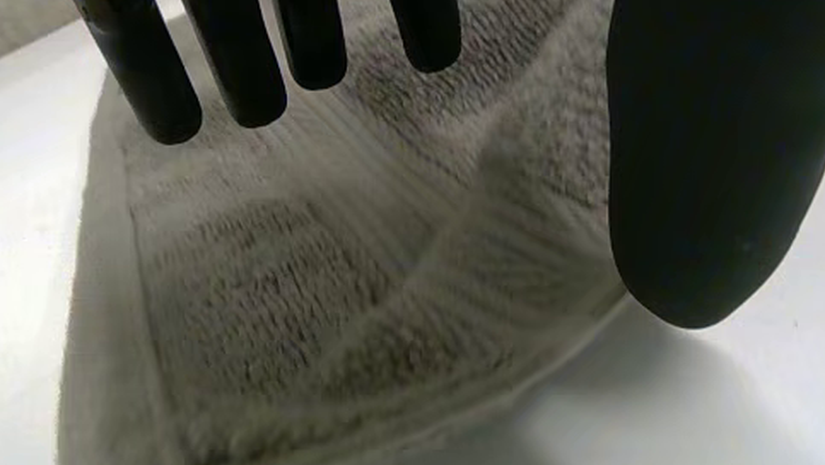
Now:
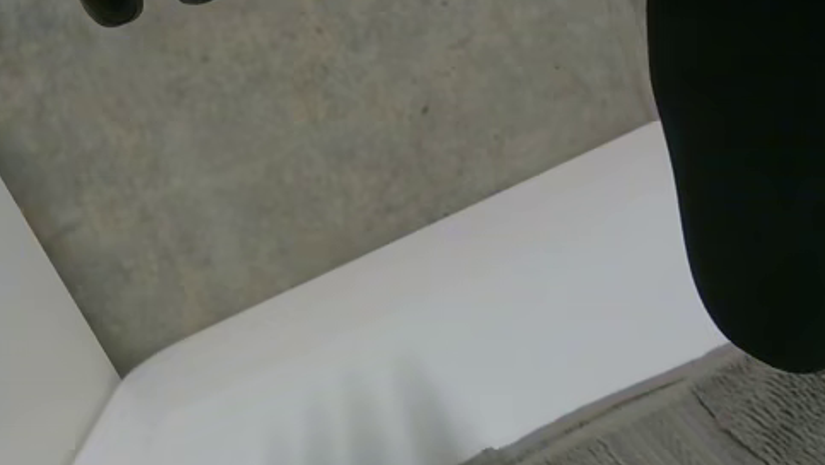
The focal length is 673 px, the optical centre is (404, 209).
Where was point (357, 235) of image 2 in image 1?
[25, 18]
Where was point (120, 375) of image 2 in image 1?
out of view
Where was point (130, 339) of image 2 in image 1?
out of view
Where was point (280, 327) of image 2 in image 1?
out of view
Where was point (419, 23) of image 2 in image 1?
out of view
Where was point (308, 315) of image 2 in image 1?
out of view
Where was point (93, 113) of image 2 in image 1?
out of view
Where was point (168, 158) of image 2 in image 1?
out of view
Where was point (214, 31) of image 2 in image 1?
out of view
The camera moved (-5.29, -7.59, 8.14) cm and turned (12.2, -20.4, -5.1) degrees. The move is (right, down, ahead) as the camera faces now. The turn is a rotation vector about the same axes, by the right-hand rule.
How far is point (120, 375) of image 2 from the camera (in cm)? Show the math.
Same point in image 1: out of view, so can't triangulate
Estimated depth ≈ 62.2 cm
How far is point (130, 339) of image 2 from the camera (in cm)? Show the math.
Same point in image 1: out of view, so can't triangulate
Estimated depth ≈ 61.6 cm
